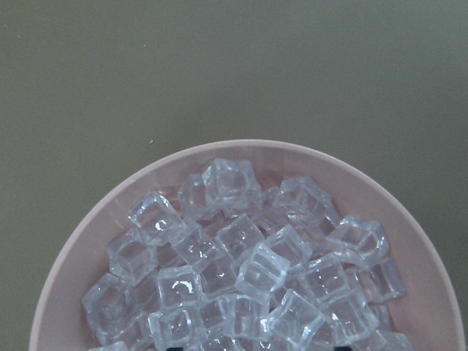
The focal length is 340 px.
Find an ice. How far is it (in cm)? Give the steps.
Position in the image: (153, 213)
Edge pixels: (141, 199), (168, 237)
Span in the image = sqrt((168 - 141)**2 + (237 - 199)**2) = 47 px
Real span ~ 2.7 cm
Depth = focal length * real span / span in the image = 340 * 2.7 / 47 = 19.5 cm
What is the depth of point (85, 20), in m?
0.278
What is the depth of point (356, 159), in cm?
27.4
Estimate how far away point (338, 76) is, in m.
0.282
